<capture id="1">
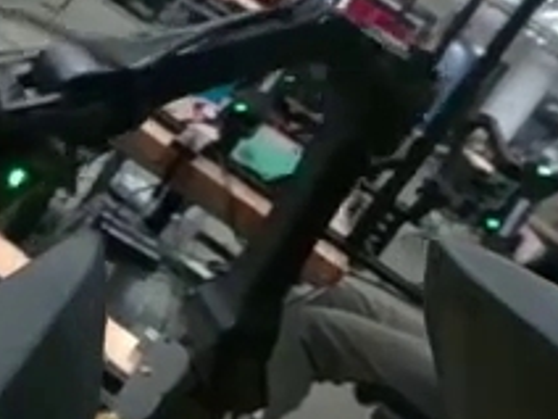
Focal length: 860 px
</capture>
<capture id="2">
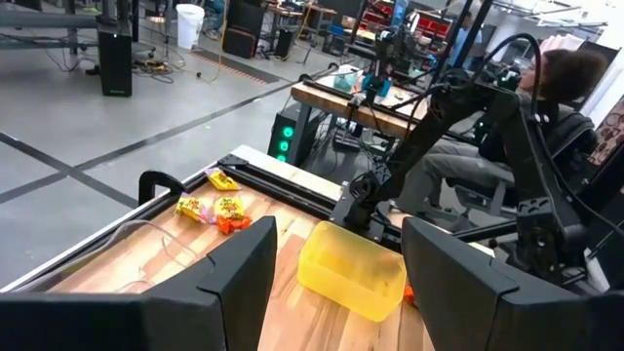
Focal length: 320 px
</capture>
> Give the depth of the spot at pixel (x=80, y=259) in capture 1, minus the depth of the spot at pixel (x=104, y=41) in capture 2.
-2.84 m.
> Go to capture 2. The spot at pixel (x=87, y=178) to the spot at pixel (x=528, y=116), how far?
2.37 m.
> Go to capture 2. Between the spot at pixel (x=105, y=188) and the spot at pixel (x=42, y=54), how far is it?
2.69 m.
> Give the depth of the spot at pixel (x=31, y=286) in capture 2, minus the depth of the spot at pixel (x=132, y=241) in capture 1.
-2.48 m.
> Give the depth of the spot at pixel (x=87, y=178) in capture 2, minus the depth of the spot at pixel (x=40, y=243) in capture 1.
-0.57 m.
